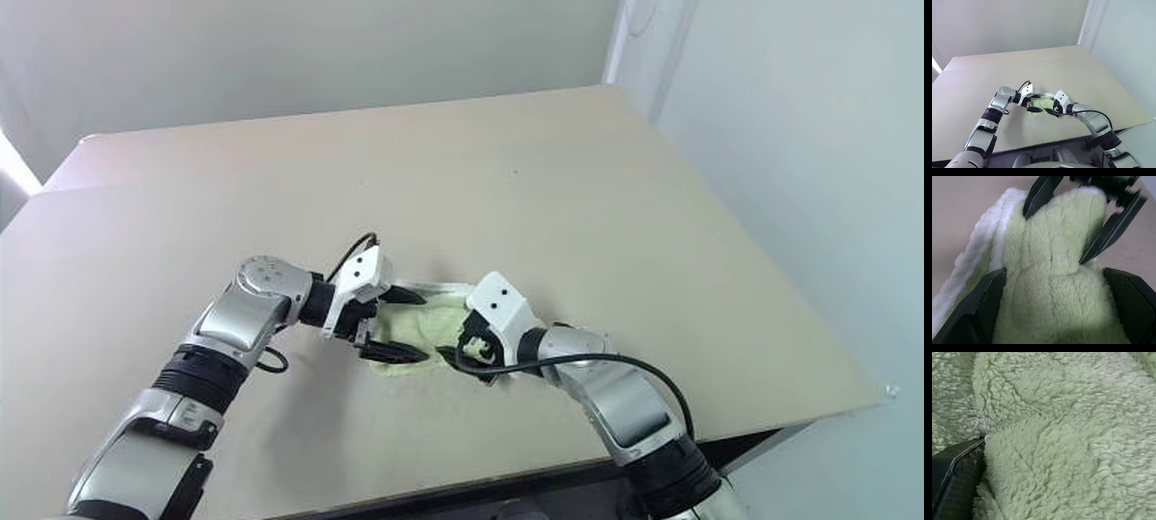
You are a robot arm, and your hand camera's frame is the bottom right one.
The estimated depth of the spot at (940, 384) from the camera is 8.8 cm.
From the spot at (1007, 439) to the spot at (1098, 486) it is 2.6 cm.
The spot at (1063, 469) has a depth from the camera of 7.1 cm.
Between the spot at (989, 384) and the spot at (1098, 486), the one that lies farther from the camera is the spot at (989, 384).
